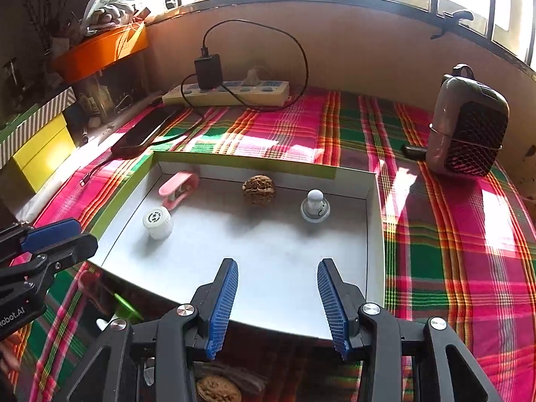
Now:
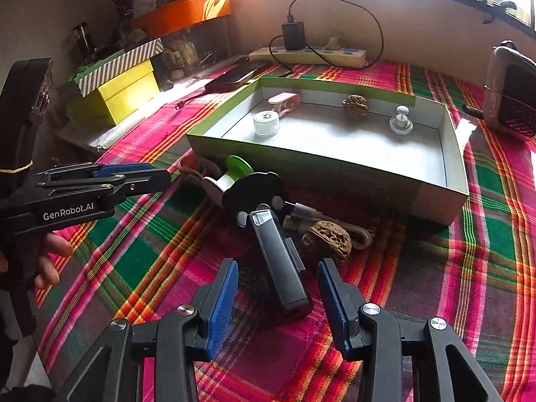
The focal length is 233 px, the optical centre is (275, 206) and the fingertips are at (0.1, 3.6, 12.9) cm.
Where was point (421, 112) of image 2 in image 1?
[343, 184]
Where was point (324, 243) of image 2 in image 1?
out of view
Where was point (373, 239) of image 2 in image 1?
[267, 385]
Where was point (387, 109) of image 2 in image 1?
[300, 183]
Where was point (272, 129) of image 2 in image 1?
[163, 232]
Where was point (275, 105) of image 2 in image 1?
[167, 196]
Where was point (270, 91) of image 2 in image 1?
[167, 166]
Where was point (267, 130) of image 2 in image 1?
[158, 234]
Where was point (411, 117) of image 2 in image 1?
[331, 190]
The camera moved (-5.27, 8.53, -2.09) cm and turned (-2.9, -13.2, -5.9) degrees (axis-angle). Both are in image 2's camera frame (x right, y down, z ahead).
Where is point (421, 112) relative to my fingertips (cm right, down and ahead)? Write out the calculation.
Same point in image 1: (343, 184)
Lens distortion: too large to triangulate
Estimated depth ≈ 21.1 cm
Right of the camera ≈ 16.6 cm
Down from the camera ≈ -10.7 cm
Offset = (right, down, depth) − fingertips = (16.6, -10.7, 21.1) − (0.1, 3.6, 12.9) = (16.5, -14.3, 8.2) cm
Between the fingers? no
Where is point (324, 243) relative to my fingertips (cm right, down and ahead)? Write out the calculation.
Same point in image 1: out of view, so can't triangulate
Estimated depth ≈ 12.7 cm
Right of the camera = (x − centre x) × depth / focal length = (324 − 275) × 12.7 / 233 = 2.7 cm
Down from the camera = (y − centre y) × depth / focal length = (243 − 206) × 12.7 / 233 = 2.0 cm
Offset = (right, down, depth) − fingertips = (2.7, 2.0, 12.7) − (0.1, 3.6, 12.9) = (2.6, -1.6, -0.2) cm
Between the fingers? maybe
